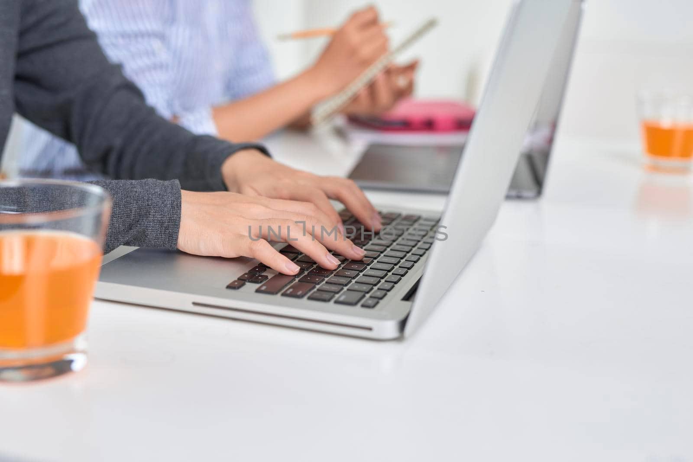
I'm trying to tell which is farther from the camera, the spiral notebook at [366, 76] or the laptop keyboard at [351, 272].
It's the spiral notebook.
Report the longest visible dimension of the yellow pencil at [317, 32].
around 0.6 feet
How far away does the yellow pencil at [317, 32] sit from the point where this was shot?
5.2 feet or so.
